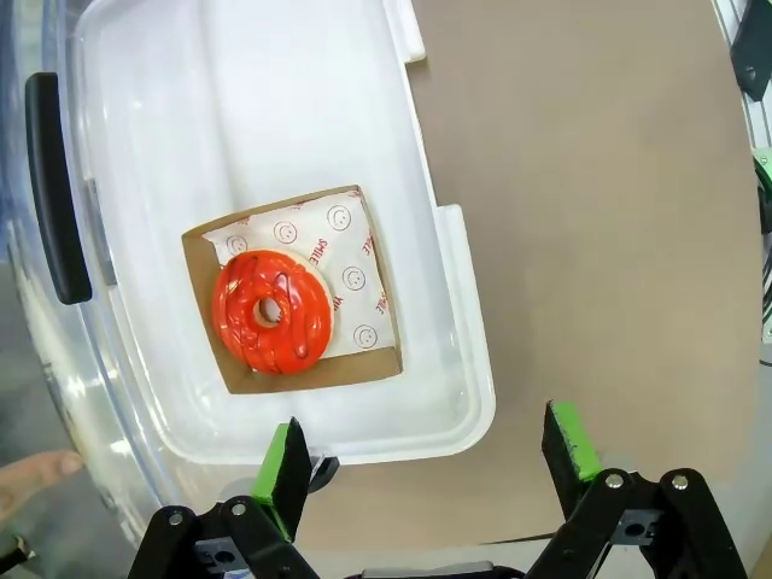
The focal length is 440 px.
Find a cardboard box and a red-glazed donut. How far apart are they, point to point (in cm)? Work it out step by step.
Cardboard box: pixel (376, 364), depth ≈ 30.9 cm
Red-glazed donut: pixel (287, 346), depth ≈ 29.6 cm
Difference across the image ≈ 6.3 cm
Depth difference = 30.9 - 29.6 = 1.3 cm
Distance = √(difference across the image² + depth difference²) = √(6.3² + 1.3²) = 6.4 cm
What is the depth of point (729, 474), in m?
0.308
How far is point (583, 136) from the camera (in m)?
0.270
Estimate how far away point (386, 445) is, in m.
0.322
